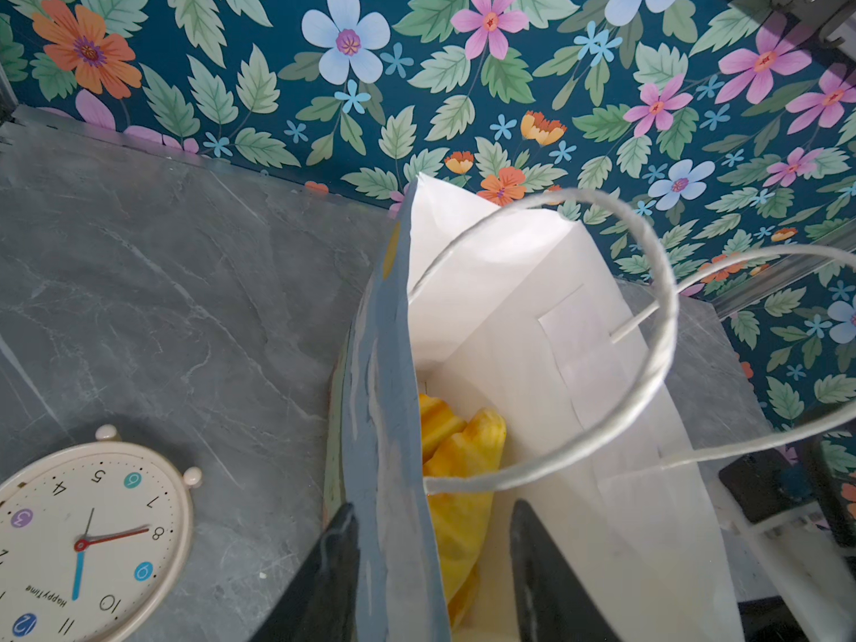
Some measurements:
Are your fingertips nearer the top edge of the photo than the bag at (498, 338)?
no
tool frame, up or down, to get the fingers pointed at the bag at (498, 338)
down
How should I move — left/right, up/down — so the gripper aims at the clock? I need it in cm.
left by 24 and down by 16
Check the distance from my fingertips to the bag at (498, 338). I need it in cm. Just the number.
21
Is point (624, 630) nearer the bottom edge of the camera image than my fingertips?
yes
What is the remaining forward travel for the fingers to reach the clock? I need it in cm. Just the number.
10
